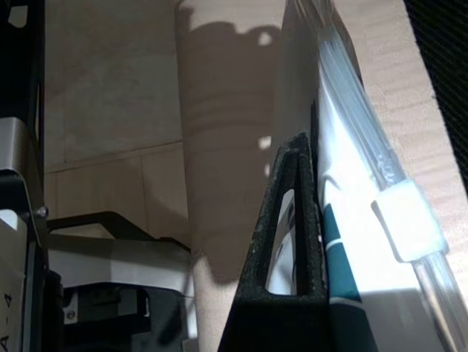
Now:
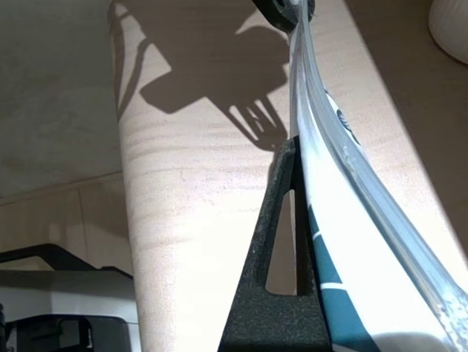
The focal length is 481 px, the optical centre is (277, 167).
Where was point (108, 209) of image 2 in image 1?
[169, 178]
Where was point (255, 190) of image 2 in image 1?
hidden
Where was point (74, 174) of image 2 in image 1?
[136, 142]
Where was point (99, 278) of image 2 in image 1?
[157, 249]
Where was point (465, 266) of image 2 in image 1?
out of view
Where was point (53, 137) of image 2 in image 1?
[116, 104]
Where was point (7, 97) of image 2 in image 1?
[74, 63]
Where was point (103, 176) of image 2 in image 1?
[164, 145]
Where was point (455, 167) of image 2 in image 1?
out of view
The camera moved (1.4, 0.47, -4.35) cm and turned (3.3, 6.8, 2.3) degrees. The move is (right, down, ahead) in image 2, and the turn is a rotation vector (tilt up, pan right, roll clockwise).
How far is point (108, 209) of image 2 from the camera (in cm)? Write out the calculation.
In image 1: (169, 178)
Lens distortion: small
With the camera's turn undone = (169, 178) rotated by (-3.3, -6.8, -2.3) degrees = (108, 212)
Disparity in y = 212 - 209 = 3 px, too small to triangulate
Depth ≈ 108.8 cm
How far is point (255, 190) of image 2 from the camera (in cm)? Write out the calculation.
In image 1: hidden, so can't triangulate
Depth ≈ 32.2 cm
